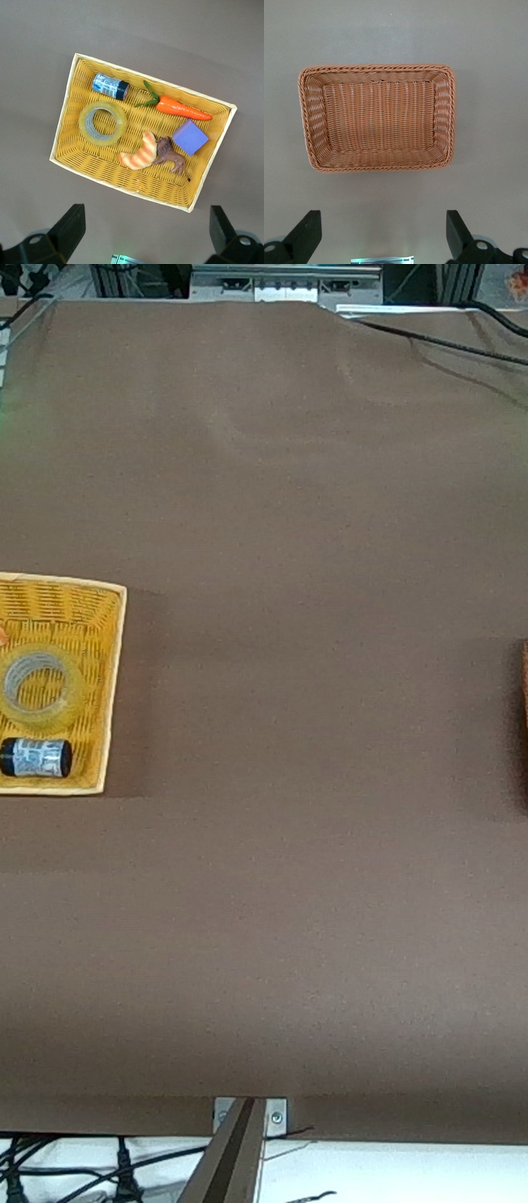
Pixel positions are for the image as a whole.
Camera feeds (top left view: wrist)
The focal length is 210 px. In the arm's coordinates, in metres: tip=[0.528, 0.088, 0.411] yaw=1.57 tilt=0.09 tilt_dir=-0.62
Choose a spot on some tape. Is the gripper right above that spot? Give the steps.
Tape: at (102, 122)
Where the gripper would land: (166, 126)
Gap right in the image: about -0.170 m
Gap up in the image: about 0.009 m
Image right, in the arm's axes = (cos(yaw), sin(yaw)) = (cos(1.57), sin(1.57)) = (0.001, 1.000)
Image up, in the arm's axes = (-sin(yaw), cos(yaw)) = (-1.000, 0.001)
Move = gap right * image right + gap up * image up = -0.170 * (0.001, 1.000) + 0.009 * (-1.000, 0.001) = (-0.009, -0.170) m
Goal = tip + move = (0.528, 0.088) + (-0.009, -0.170) = (0.519, -0.082) m
Distance to move = sqrt((-0.009)^2 + (-0.170)^2) = 0.170 m
Lined up (within 0.02 m)? 0.170 >= 0.02, so no
